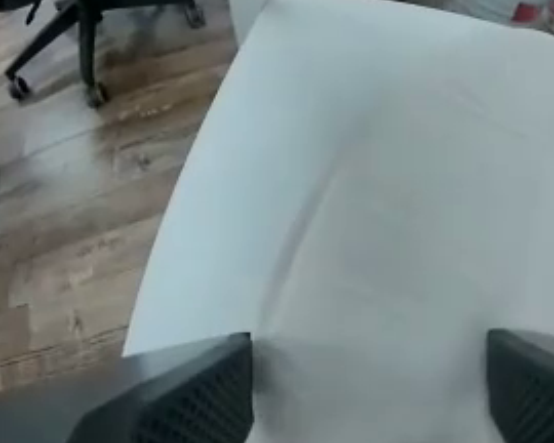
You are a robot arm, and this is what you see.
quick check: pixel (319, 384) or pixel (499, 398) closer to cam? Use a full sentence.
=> Checking pixel (319, 384) against pixel (499, 398), the one with less depth is pixel (499, 398).
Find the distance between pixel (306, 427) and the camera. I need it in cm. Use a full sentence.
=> The image puts pixel (306, 427) at a depth of 10.7 centimeters.
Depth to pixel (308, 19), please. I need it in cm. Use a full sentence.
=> From where the picture was taken, pixel (308, 19) is about 20.0 centimeters away.
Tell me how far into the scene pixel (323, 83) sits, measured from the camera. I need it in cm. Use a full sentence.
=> The distance between the lens and pixel (323, 83) is 17.2 centimeters.
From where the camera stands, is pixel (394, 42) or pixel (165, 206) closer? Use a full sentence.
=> Looking at pixel (394, 42) and pixel (165, 206), what sits nearer the lens is pixel (394, 42).
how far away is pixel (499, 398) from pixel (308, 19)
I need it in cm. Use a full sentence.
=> Taking depth into account, pixel (308, 19) and pixel (499, 398) are 24.5 centimeters apart.
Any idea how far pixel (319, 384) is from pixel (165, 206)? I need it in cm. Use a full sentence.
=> A straight line from pixel (319, 384) to pixel (165, 206) would be 65.6 centimeters long.
